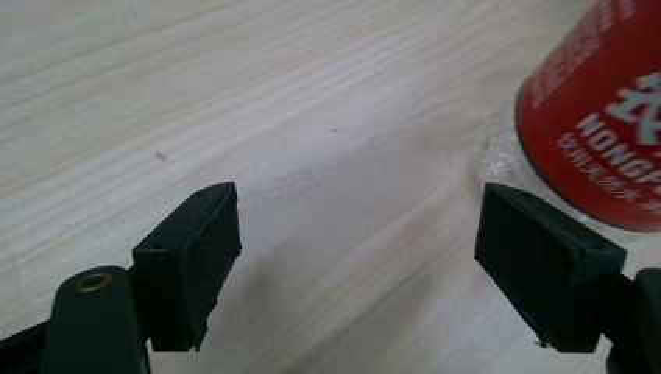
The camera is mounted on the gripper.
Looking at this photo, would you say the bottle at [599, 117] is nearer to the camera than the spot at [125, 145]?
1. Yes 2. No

1

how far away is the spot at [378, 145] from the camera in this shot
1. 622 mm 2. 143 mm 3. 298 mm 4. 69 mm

2

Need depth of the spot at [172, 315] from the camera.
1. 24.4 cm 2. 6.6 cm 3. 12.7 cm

2

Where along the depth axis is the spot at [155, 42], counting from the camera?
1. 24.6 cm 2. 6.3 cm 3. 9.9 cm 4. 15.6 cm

4

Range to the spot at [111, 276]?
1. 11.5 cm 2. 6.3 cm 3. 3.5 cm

2

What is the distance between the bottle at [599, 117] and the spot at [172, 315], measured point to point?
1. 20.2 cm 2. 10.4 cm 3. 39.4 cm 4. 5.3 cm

2

